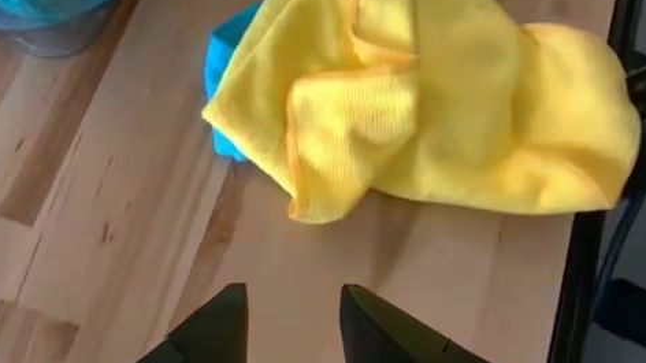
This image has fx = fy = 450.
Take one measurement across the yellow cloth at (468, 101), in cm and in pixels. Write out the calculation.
True size ≈ 23.9 cm
Edge pixels: (211, 101), (627, 101)
Size in pixels = 627 - 211 = 416 px
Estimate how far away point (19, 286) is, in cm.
23.3
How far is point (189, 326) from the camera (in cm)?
8.1
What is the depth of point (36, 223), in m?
0.24
